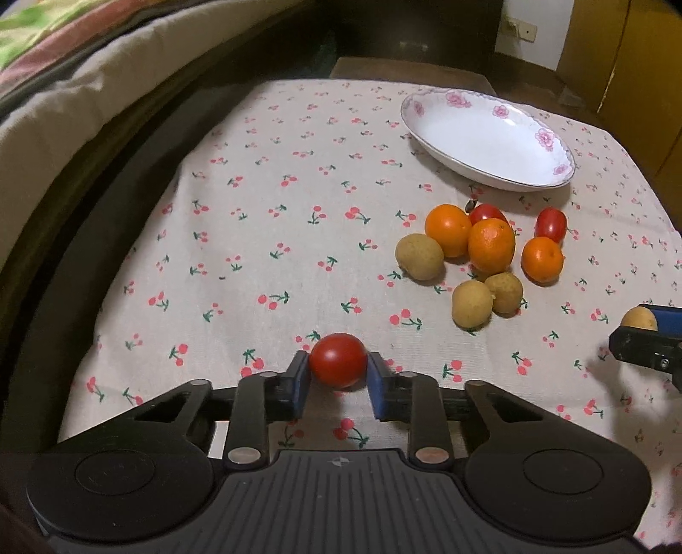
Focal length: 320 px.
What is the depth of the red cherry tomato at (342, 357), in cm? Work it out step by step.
Physical size ≈ 2.8 cm
Opposite edges: (315, 376), (363, 344)
Apparent size = √((363 - 315)² + (376 - 344)²) = 58 px
Distance from the camera = focal length · physical size / apparent size = 320 · 2.8 / 58 = 15.4 cm
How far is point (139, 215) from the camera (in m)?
0.23
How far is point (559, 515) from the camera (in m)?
0.04
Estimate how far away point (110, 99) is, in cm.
16.3
